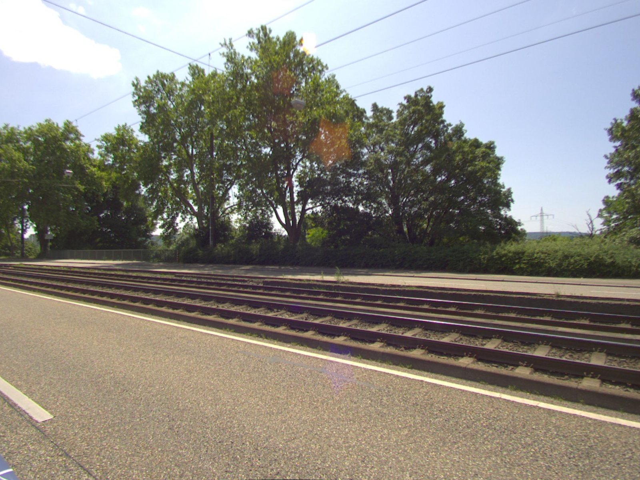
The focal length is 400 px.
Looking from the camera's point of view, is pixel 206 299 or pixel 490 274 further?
pixel 490 274

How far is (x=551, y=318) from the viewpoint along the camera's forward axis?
9.17 metres

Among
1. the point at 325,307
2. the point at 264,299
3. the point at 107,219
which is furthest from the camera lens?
the point at 107,219

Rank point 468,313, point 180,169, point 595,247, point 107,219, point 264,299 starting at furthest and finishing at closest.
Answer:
point 107,219, point 180,169, point 595,247, point 264,299, point 468,313

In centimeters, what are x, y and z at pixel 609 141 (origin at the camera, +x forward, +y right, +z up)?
(2470, 1679, 562)

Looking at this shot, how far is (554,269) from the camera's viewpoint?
19.0 m

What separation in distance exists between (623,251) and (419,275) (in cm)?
891

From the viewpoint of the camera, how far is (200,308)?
11.3m

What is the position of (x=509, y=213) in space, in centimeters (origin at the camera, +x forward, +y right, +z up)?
(2540, 1153, 158)

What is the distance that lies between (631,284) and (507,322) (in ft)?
36.6

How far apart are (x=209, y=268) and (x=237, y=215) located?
10769 mm

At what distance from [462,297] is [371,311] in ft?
9.10

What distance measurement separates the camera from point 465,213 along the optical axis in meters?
28.5

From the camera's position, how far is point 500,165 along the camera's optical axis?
26.5m

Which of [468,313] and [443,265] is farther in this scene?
[443,265]

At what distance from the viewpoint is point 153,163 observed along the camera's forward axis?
1280 inches

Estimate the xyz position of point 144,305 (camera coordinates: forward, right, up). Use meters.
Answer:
(10.72, -4.86, -1.77)

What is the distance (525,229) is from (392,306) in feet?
63.4

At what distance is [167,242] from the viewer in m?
42.9

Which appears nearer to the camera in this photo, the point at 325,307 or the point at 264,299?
the point at 325,307

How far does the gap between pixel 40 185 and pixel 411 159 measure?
5236 cm

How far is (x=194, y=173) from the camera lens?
37475mm

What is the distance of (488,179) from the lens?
26.7m
